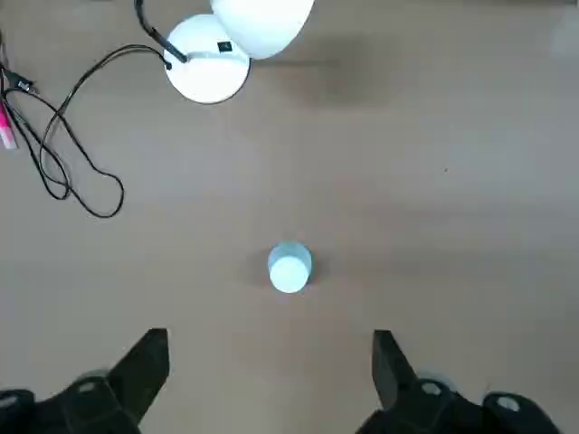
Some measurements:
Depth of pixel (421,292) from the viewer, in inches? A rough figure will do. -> Somewhere near 24 inches.
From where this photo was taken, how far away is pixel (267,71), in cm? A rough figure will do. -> Roughly 58 centimeters from the viewpoint.
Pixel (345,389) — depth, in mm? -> Somewhere near 637 millimeters.
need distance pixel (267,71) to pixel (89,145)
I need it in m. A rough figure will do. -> roughly 0.33 meters
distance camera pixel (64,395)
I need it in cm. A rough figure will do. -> The depth is 10 centimeters.
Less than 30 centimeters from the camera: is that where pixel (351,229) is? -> no
